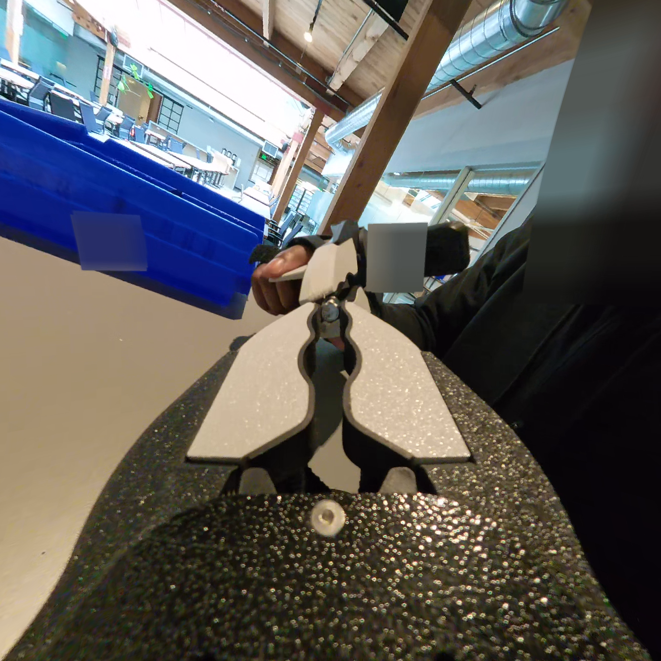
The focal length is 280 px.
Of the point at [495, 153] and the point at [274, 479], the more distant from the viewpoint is the point at [495, 153].
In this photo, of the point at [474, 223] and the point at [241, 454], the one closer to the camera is the point at [241, 454].
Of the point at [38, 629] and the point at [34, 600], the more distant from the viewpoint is the point at [34, 600].
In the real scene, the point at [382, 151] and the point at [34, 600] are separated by 195 cm, point to point.
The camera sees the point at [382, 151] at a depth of 163 cm.
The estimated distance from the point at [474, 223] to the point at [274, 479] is 468 cm.
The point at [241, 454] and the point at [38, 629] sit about 4 cm from each other.
